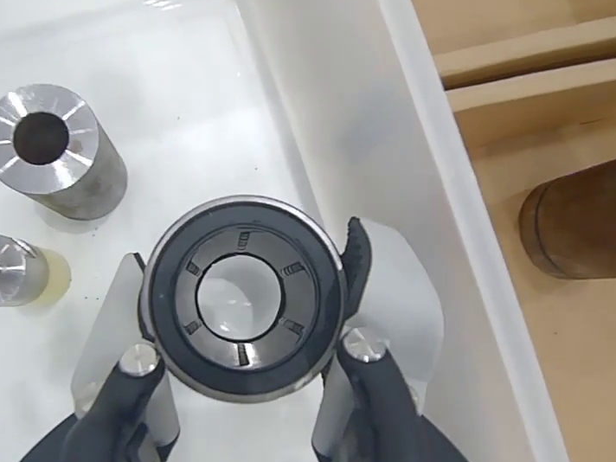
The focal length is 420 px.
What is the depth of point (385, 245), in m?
0.107
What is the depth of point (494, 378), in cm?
10.0
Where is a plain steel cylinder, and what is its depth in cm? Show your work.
Pixel: (46, 144)
Endpoints: (32, 198), (84, 100)
Size in the image = √((84 − 32)² + (198 − 100)²) = 111 px
Physical size ≈ 3.7 cm
Distance from the camera = focal length × physical size ÷ size in the image = 420 × 3.7 ÷ 111 = 14.0 cm
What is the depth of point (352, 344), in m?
0.088
